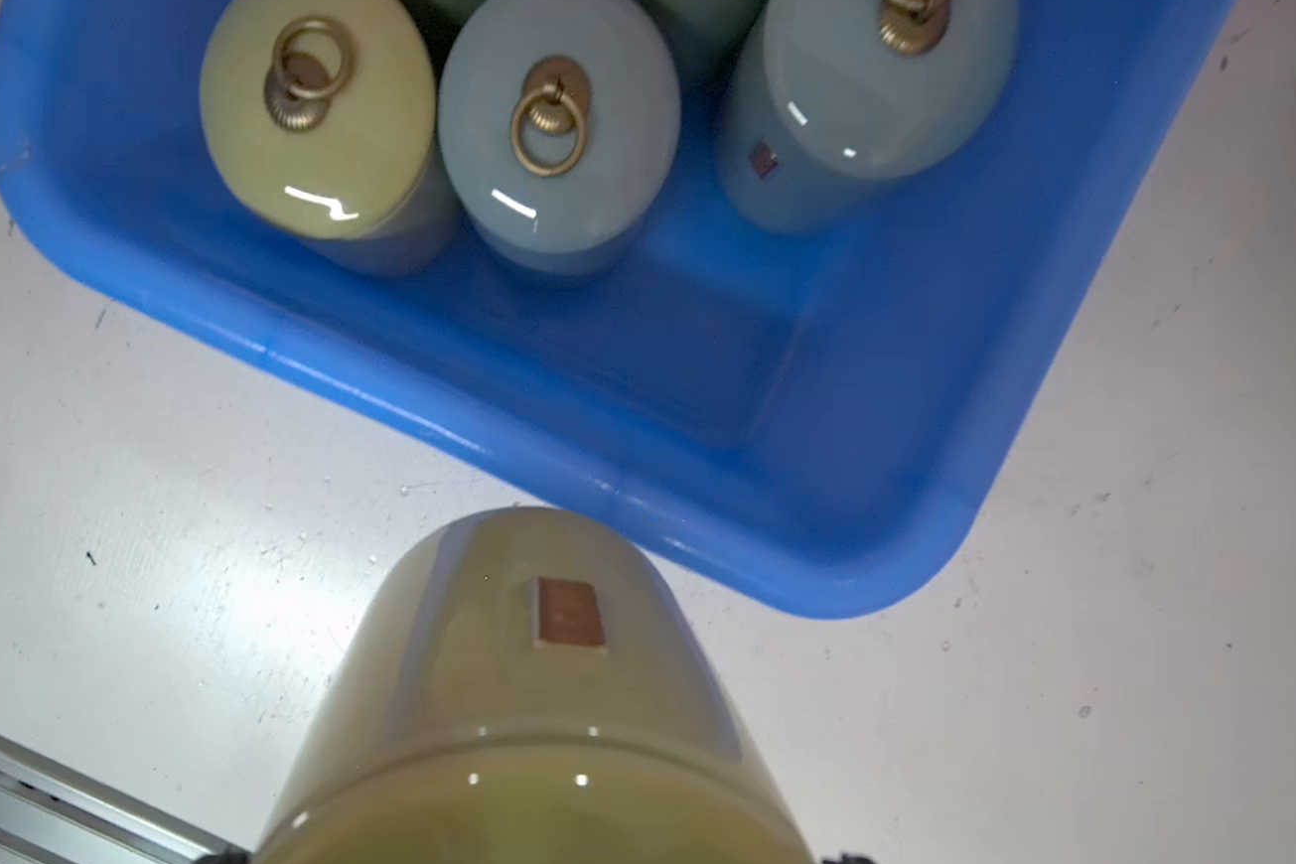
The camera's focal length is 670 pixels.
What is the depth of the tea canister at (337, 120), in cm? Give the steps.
Actual size ≈ 7.5 cm
Endpoints: (208, 144), (435, 103)
Size in the image = √((435 - 208)² + (144 - 103)²) = 231 px
Depth = focal length · actual size / size in the image = 670 · 7.5 / 231 = 21.8 cm
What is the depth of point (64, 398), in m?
0.323
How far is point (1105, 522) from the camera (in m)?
0.323
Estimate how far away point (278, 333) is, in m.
0.195
